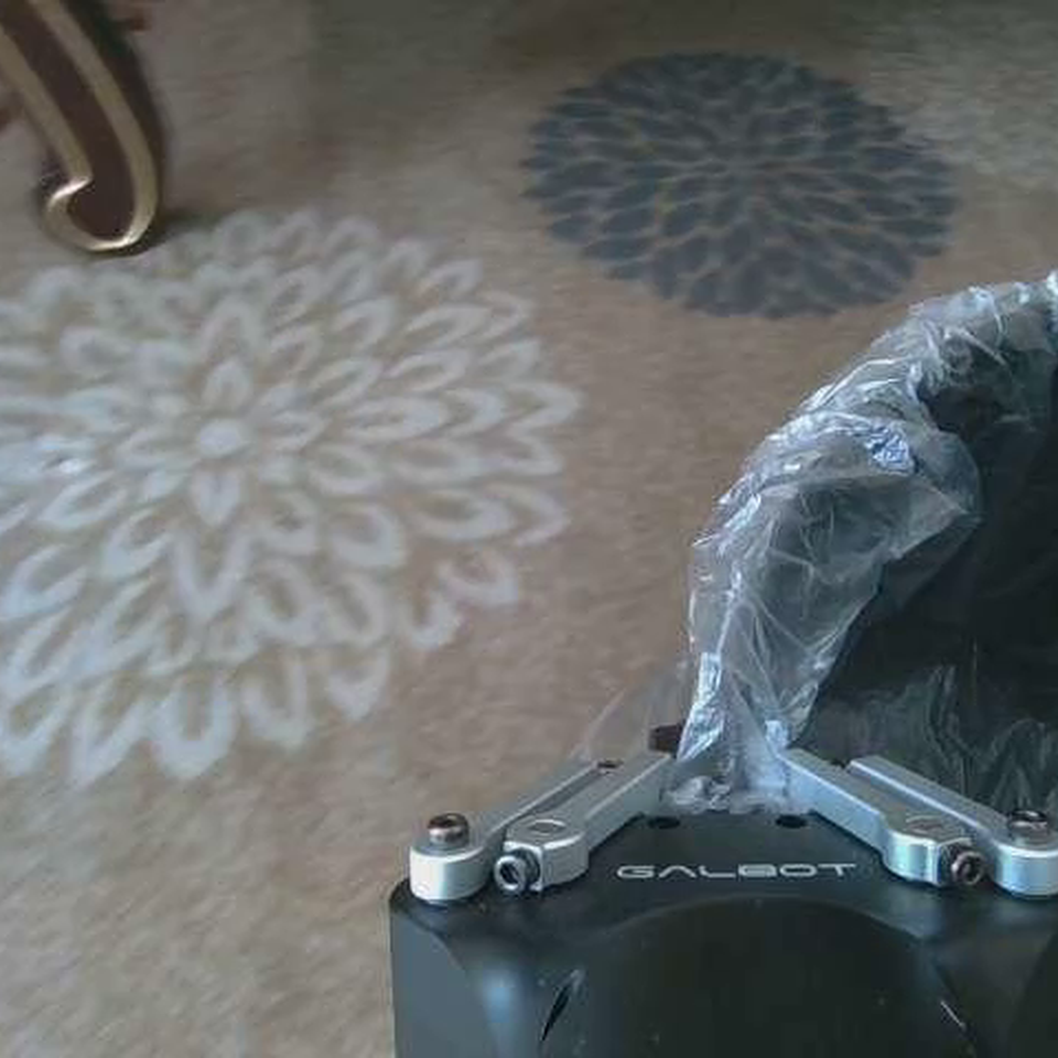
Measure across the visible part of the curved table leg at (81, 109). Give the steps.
Real size ≈ 7.8 cm
Endpoints: (33, 131), (144, 81)
Size in the image = sqrt((144 - 33)^2 + (131 - 81)^2) = 122 px
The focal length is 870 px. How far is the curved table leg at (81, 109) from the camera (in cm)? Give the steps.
Distance from the camera = focal length * real size / size in the image = 870 * 7.8 / 122 = 55.6 cm
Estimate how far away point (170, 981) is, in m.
0.389
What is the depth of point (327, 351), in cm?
59.9
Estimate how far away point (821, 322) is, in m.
0.655
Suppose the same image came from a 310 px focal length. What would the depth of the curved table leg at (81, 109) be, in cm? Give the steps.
Distance from the camera = focal length * real size / size in the image = 310 * 7.8 / 122 = 19.8 cm
